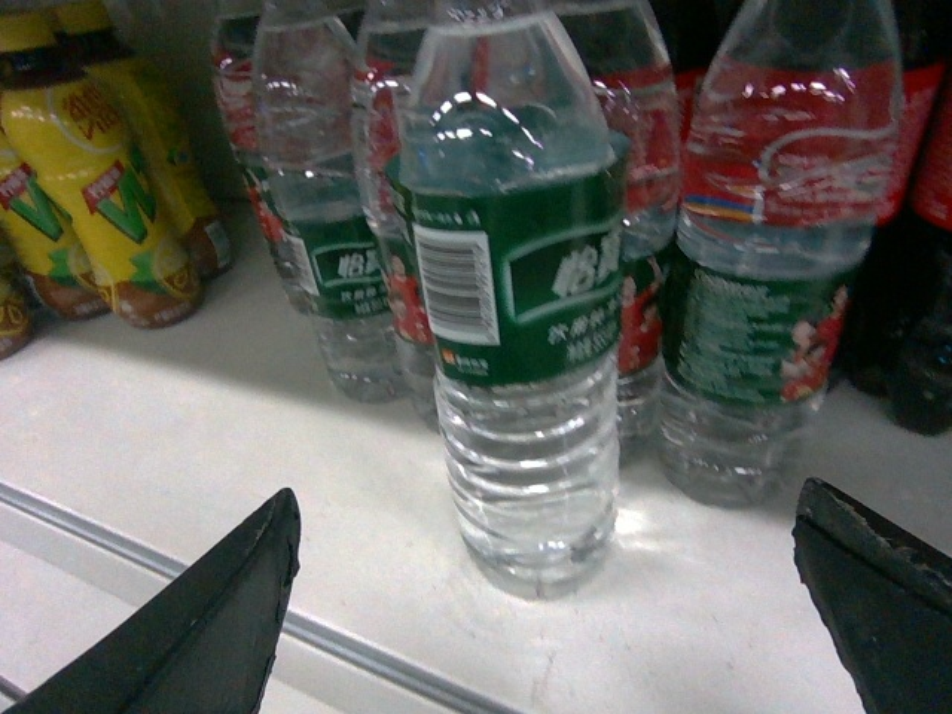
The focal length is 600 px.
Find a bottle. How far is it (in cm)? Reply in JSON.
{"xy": [792, 140], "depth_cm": 17.3}
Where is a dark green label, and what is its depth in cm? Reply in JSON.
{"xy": [748, 341], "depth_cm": 20.5}
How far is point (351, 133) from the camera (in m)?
0.254
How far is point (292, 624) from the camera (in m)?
0.243
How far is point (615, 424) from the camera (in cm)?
20.0
